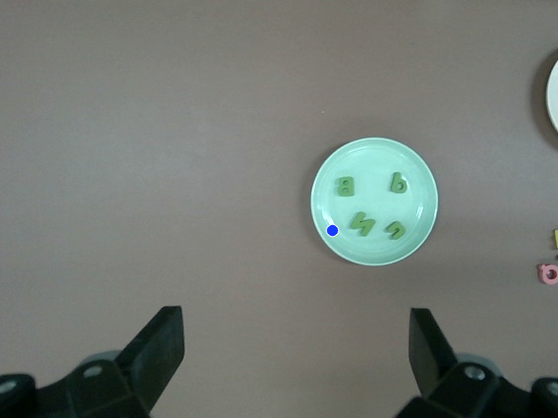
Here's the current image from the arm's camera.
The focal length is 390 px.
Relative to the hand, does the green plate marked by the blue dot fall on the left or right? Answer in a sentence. I'm going with right.
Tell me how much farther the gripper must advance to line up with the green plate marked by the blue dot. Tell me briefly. Roughly 444 millimetres ahead of the tips.
